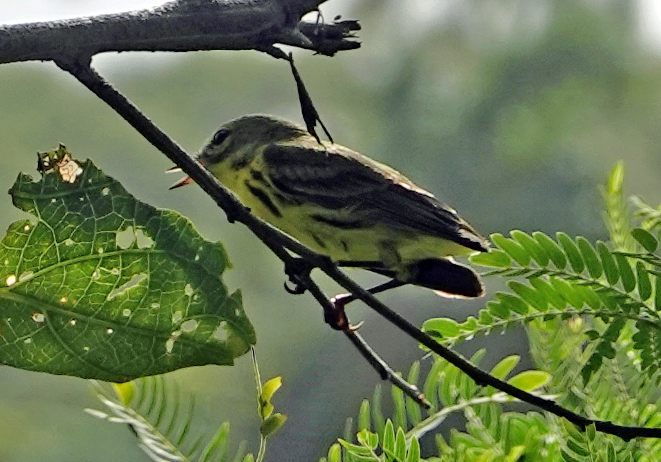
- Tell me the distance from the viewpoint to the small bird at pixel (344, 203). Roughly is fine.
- 39 centimetres.
